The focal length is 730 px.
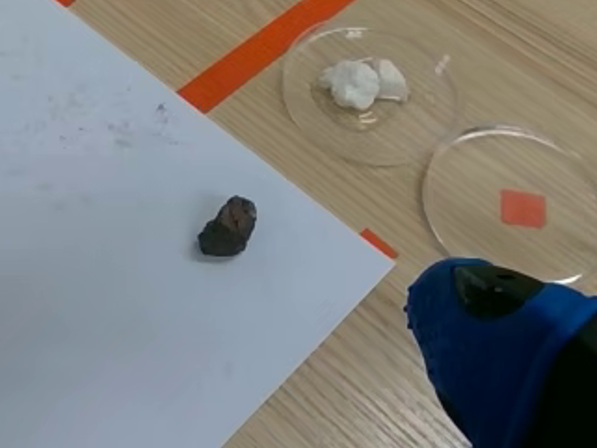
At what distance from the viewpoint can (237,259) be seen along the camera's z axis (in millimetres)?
320

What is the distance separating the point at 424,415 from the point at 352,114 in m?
0.154

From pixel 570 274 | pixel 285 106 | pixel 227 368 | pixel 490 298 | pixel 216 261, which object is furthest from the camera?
pixel 285 106

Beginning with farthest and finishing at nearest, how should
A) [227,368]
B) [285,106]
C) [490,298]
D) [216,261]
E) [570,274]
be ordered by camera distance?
[285,106], [570,274], [216,261], [227,368], [490,298]

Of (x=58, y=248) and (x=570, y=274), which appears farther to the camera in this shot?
(x=570, y=274)

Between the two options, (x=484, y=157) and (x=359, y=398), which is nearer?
(x=359, y=398)

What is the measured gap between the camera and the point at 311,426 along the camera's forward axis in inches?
11.26

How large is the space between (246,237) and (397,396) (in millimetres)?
90

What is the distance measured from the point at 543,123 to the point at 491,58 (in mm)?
47

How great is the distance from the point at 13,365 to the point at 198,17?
21.3cm

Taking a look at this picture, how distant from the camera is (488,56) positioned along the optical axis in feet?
1.348

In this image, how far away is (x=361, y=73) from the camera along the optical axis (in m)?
0.368

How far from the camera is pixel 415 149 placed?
1.209 feet

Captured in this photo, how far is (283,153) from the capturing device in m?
0.355

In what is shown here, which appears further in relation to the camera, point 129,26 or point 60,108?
point 129,26

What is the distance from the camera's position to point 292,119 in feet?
1.204

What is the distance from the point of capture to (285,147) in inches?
14.06

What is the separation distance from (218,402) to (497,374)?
200 millimetres

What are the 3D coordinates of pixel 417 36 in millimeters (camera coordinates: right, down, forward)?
(63, -102, 411)

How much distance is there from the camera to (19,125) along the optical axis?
33.9 centimetres

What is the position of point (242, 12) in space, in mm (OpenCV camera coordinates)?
(-31, -115, 402)

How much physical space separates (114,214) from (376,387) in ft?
0.448

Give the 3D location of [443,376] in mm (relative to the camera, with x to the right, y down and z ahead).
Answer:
(22, 23, 112)
